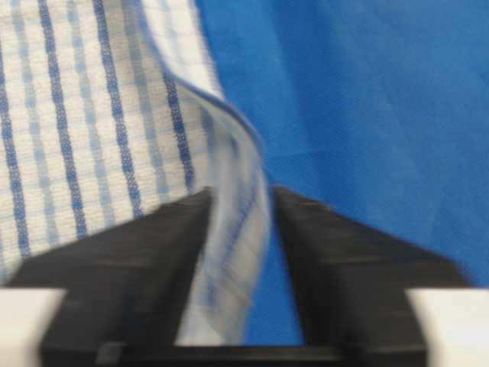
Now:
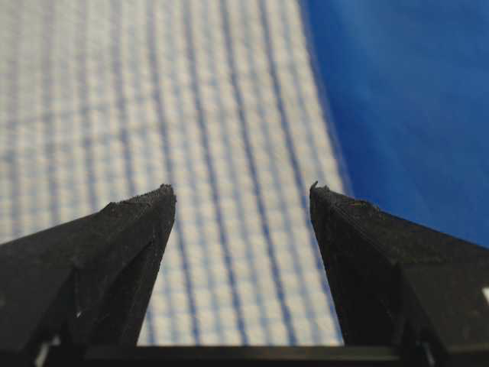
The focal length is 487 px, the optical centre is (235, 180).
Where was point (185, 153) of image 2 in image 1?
[76, 35]
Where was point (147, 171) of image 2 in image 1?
[24, 61]
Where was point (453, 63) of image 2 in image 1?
out of view
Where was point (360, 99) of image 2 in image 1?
out of view
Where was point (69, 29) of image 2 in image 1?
out of view
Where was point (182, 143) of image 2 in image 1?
[72, 21]
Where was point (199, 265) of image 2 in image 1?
[97, 187]
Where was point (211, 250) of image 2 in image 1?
[113, 166]
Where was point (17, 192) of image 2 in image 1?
out of view
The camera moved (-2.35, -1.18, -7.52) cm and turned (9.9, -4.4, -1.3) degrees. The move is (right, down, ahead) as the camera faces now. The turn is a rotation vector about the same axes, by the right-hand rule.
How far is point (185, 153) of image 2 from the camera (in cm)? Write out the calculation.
In image 1: (76, 35)
Lens distortion: small
With the camera's turn undone = (76, 35) rotated by (-9.9, 4.4, 1.3) degrees = (123, 122)
Shift in x = 123 - 185 = -62 px
Pixels from centre = 123 - 235 = -112 px
Depth = (focal length * move right - pixels from centre * move ahead) / shift = (487 * (-2.35) - (-112) * (-7.52)) / (-62) = (-1144.45 - 842.24) / (-62) = -1986.69 / (-62) = 32.0 cm
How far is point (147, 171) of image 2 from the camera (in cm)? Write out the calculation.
In image 1: (24, 61)
Lens distortion: small
With the camera's turn undone = (24, 61) rotated by (-9.9, 4.4, 1.3) degrees = (74, 145)
Shift in x = 74 - 147 = -73 px
Pixels from centre = 74 - 235 = -161 px
Depth = (focal length * move right - pixels from centre * move ahead) / shift = (487 * (-2.35) - (-161) * (-7.52)) / (-73) = (-1144.45 - 1210.72) / (-73) = -2355.17 / (-73) = 32.3 cm
